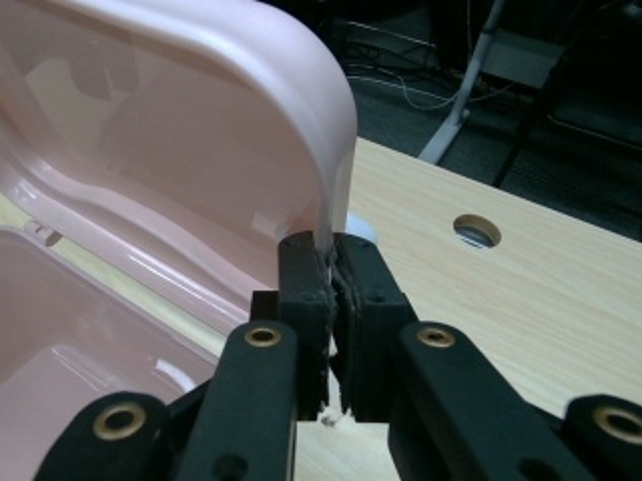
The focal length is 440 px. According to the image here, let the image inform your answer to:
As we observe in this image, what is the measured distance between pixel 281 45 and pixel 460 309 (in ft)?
1.162

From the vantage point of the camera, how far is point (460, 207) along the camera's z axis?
19.51 inches

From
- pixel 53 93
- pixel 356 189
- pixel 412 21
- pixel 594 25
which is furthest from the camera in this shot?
pixel 412 21

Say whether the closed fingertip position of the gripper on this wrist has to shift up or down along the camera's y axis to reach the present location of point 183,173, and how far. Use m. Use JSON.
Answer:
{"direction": "up", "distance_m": 0.037}

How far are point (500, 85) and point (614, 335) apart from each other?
1669 mm

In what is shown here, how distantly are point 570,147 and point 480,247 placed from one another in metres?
1.638

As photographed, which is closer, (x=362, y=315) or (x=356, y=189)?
(x=362, y=315)

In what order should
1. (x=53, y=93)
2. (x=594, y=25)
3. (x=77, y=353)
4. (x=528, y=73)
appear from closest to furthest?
(x=53, y=93) < (x=77, y=353) < (x=594, y=25) < (x=528, y=73)

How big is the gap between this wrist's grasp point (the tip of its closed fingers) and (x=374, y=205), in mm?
375

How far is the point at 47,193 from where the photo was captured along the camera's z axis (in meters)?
0.236

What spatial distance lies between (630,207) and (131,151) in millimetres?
1815

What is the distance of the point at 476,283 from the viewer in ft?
1.388

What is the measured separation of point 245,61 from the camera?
0.272 feet

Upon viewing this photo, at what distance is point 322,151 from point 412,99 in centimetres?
198.6

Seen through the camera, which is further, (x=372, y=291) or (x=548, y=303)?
(x=548, y=303)

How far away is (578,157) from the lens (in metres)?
1.771

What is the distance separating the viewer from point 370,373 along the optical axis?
8.0cm

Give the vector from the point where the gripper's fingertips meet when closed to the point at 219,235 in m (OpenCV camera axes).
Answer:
(-0.050, -0.009, 0.102)

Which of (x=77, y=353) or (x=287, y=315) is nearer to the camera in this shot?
(x=287, y=315)

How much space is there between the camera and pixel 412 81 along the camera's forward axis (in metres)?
2.057

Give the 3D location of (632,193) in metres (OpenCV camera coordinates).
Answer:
(1.111, -0.169, 1.649)

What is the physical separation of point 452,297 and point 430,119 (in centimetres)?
157.4

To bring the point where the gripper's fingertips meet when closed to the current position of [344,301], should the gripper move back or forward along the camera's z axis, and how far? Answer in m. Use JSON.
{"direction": "back", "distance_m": 0.026}

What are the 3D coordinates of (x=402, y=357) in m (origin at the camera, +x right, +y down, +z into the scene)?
(0.013, 0.019, 0.072)

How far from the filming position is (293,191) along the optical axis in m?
0.167

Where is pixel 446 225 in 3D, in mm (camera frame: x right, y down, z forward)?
(131, -16, 473)

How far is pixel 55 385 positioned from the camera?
30.1 centimetres
